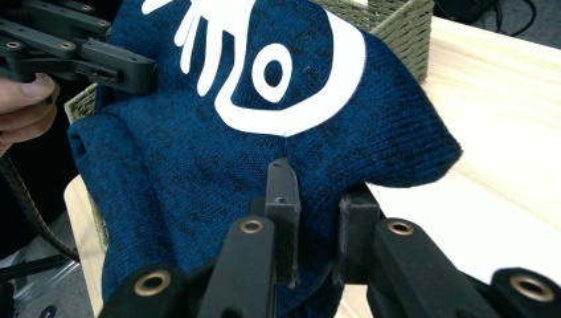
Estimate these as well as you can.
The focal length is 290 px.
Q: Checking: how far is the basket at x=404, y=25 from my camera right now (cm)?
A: ~28.5 centimetres
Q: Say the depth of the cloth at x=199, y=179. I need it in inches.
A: ~5.9 inches
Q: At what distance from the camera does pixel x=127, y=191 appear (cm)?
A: ~15.7 centimetres
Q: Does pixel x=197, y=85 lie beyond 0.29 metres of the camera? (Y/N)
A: N
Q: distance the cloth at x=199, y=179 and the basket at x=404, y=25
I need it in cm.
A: ~25.7 centimetres
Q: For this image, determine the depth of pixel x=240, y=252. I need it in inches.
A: ~2.4 inches
